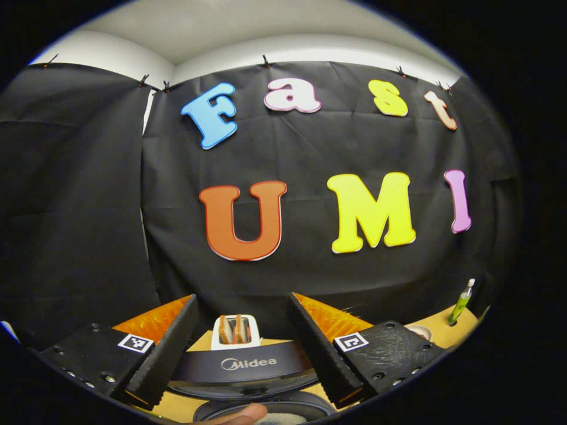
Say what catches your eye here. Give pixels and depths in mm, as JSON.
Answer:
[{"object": "white toaster", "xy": [237, 331], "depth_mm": 382}]

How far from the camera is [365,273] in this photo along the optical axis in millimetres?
570

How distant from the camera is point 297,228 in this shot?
1.897 feet

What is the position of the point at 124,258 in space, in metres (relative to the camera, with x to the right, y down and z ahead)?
(-0.552, 0.189, 0.475)

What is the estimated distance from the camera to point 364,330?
0.076m

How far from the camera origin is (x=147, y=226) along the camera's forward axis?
1.874 ft

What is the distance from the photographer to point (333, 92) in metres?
0.583

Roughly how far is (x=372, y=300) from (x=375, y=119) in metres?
0.742

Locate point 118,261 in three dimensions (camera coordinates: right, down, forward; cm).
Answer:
(-56.4, 19.8, 44.8)

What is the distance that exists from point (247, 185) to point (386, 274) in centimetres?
59.8

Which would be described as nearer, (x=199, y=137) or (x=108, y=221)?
(x=108, y=221)

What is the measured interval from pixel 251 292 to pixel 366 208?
1.594 ft

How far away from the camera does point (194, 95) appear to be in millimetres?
625

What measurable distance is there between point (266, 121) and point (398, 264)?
0.747 meters

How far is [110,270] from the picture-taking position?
409 mm

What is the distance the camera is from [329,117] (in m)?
0.585

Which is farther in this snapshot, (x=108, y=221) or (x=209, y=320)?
(x=209, y=320)
